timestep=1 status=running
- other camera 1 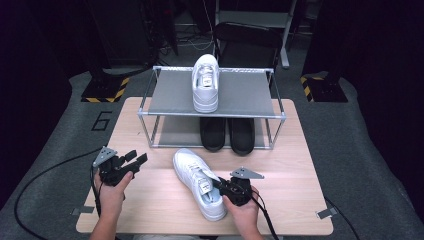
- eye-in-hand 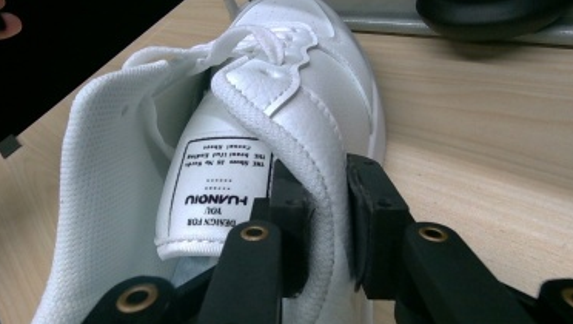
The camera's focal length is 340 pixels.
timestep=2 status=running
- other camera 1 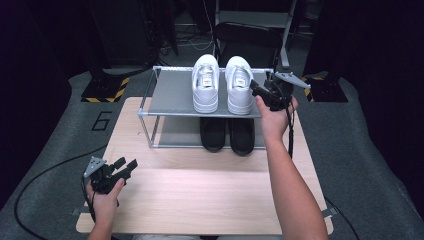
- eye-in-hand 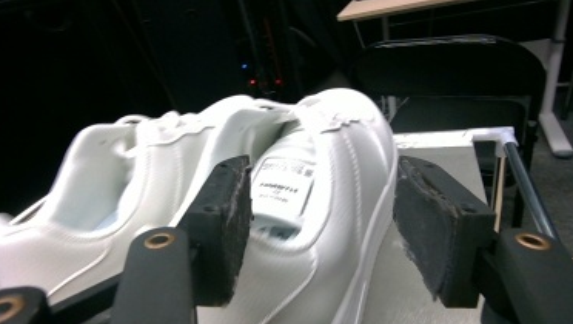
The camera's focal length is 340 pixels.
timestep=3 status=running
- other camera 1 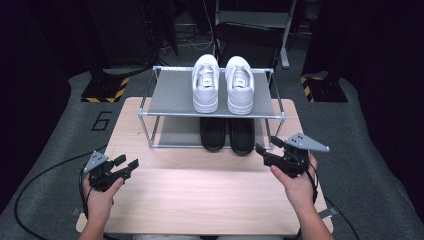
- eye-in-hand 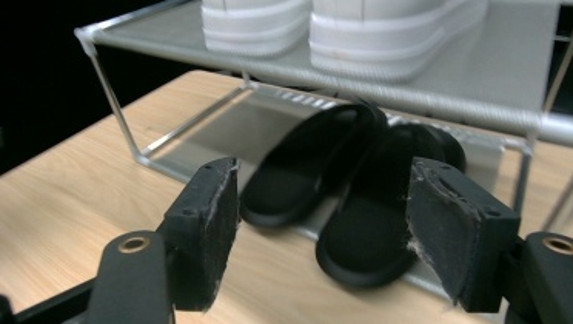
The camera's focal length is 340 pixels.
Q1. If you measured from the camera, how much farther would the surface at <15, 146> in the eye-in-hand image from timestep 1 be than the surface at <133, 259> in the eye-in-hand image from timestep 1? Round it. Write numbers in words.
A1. Twenty-nine centimetres.

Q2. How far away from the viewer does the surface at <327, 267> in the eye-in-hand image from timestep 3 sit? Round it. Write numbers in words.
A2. Thirty centimetres.

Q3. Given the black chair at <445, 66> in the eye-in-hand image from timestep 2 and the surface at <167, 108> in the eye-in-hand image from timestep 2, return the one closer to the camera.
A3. The black chair at <445, 66> in the eye-in-hand image from timestep 2.

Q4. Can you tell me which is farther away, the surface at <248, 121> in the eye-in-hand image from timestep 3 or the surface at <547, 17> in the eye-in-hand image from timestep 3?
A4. The surface at <248, 121> in the eye-in-hand image from timestep 3.

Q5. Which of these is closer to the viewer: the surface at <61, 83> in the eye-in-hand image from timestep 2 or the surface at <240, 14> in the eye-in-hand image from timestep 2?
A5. The surface at <61, 83> in the eye-in-hand image from timestep 2.

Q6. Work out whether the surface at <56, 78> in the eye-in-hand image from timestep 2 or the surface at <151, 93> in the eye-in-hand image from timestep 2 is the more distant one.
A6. The surface at <151, 93> in the eye-in-hand image from timestep 2.

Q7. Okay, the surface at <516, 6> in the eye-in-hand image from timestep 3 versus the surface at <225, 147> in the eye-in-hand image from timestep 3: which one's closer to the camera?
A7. The surface at <516, 6> in the eye-in-hand image from timestep 3.

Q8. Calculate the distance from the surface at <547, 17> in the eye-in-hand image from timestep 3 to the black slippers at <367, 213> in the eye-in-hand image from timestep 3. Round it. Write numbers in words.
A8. Twenty-four centimetres.

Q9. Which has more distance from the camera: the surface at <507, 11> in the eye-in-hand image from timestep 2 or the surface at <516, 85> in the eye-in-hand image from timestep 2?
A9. The surface at <507, 11> in the eye-in-hand image from timestep 2.

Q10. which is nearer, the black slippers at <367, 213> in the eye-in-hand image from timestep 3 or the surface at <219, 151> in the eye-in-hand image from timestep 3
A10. The black slippers at <367, 213> in the eye-in-hand image from timestep 3.

